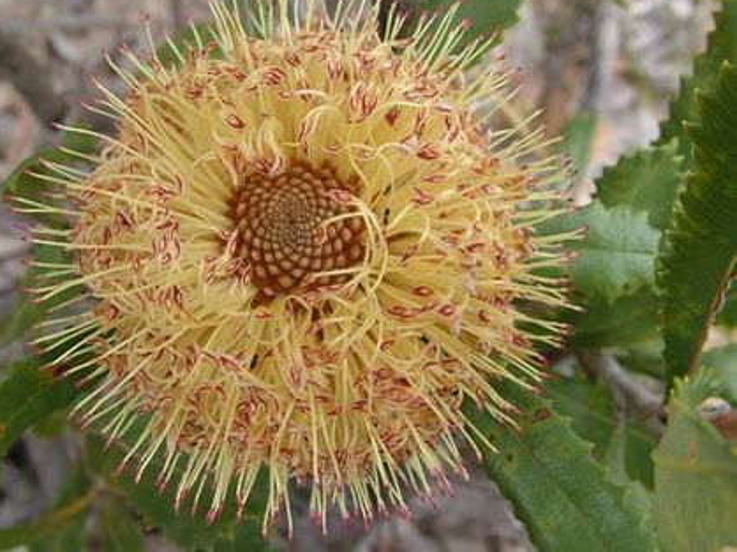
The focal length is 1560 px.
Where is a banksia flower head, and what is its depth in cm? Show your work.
Location: (305, 260)
Edges: (178, 503), (454, 11)
Size in pixels = √((454 − 178)² + (503 − 11)²) = 564 px
Real size ≈ 9.6 cm
Distance = focal length × real size / size in pixels = 1560 × 9.6 / 564 = 26.6 cm
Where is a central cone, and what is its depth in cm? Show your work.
Location: (297, 228)
Edges: (233, 198), (358, 260)
Size in pixels = √((358 − 233)² + (260 − 198)²) = 140 px
Real size ≈ 2.4 cm
Distance = focal length × real size / size in pixels = 1560 × 2.4 / 140 = 26.7 cm
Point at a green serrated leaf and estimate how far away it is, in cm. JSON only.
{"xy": [6, 417], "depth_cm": 28.1}
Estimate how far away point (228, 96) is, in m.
0.265
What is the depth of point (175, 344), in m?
0.259
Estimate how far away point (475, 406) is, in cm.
28.2
